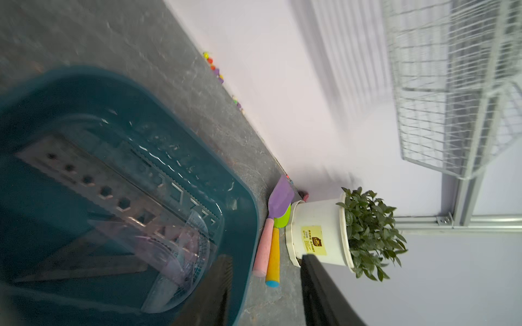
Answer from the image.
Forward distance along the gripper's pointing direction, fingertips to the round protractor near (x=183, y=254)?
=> Approx. 88 mm.
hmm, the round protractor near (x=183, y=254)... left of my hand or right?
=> Left for the round protractor near (x=183, y=254).
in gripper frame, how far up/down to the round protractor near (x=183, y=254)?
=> Move the gripper 108 mm down.
